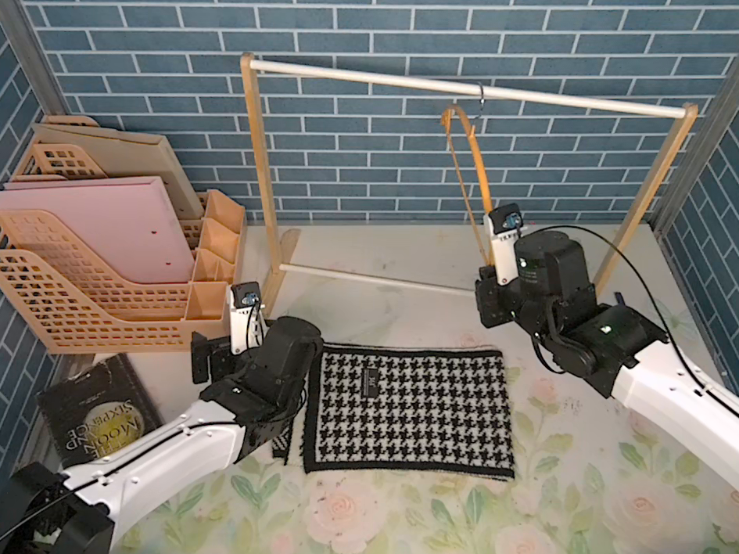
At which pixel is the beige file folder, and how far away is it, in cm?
(123, 154), 96.6 cm
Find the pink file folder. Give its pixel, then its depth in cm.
(127, 229), 92.9 cm
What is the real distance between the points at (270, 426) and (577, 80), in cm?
79.1
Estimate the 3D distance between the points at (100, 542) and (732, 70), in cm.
114.4
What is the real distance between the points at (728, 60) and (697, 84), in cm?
5.5
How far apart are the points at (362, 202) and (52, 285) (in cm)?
61.2
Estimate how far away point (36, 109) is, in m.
1.008
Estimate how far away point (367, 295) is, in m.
1.124
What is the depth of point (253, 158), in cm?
92.0
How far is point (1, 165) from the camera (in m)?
0.898
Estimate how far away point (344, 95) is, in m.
1.035
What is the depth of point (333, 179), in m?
1.186
